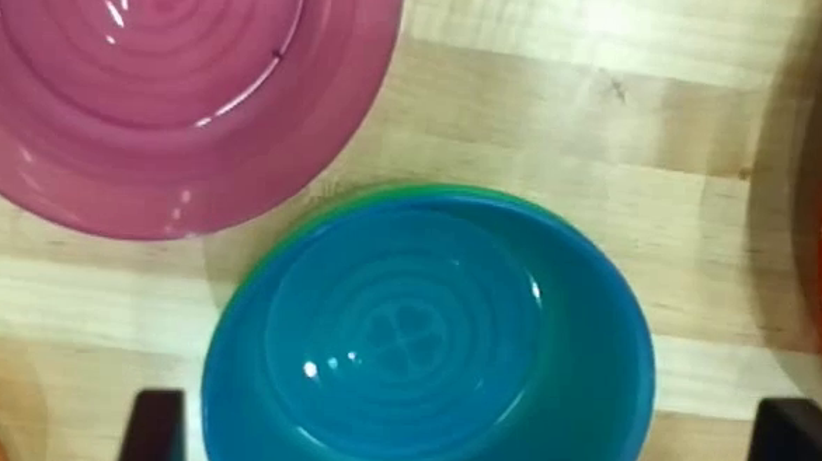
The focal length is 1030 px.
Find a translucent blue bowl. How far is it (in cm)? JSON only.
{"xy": [431, 356], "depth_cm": 31.7}
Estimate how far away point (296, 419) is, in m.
0.323
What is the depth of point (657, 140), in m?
0.302
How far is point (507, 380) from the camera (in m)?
0.318
